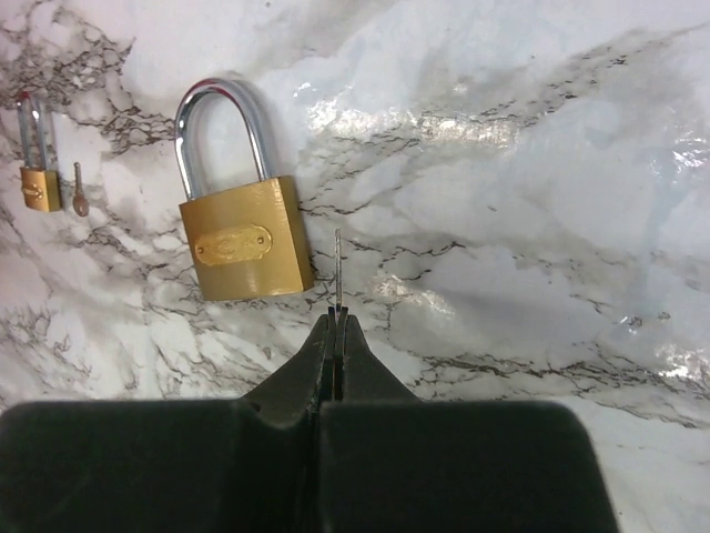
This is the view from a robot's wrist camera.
the spot at (x=511, y=355) depth estimate (cm) = 16.4
line length the spot at (x=205, y=185) to the spot at (x=356, y=257) (cm) = 9.1
the spot at (x=378, y=287)–the spot at (x=511, y=355) distance (cm) = 5.9
the spot at (x=356, y=257) range from camera (cm) = 18.7
